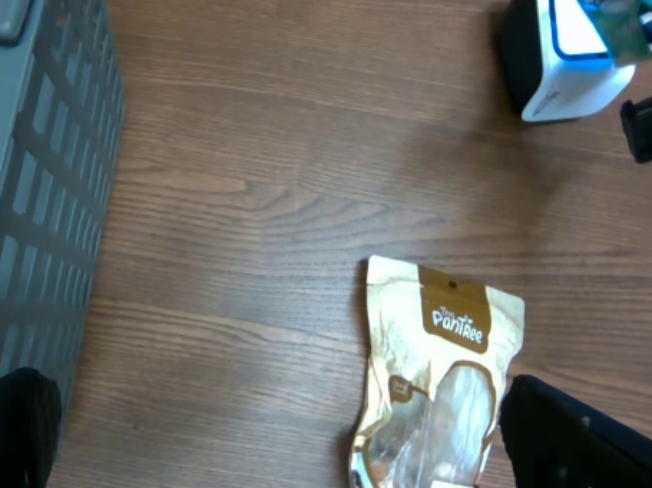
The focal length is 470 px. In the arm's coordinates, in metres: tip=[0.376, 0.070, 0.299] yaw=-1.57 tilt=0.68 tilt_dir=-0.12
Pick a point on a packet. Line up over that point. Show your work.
Packet: pixel (447, 322)
Where the gripper would land: (236, 348)
Offset right in the image ≈ 0.167 m
Offset up in the image ≈ 0.023 m
Image right, in the arm's axes = (cos(yaw), sin(yaw)) = (cos(-1.57), sin(-1.57)) = (0.001, -1.000)
Image up, in the arm's axes = (-sin(yaw), cos(yaw)) = (1.000, 0.001)
Move = offset right × image right + offset up × image up = 0.167 × (0.001, -1.000) + 0.023 × (1.000, 0.001) = (0.023, -0.167) m
New position = tip + move = (0.376, 0.070) + (0.023, -0.167) = (0.399, -0.097) m
Length of the move = √(0.023² + (-0.167)²) = 0.169 m
Already lined up (within 0.02 m)? 0.169 ≥ 0.02, so no
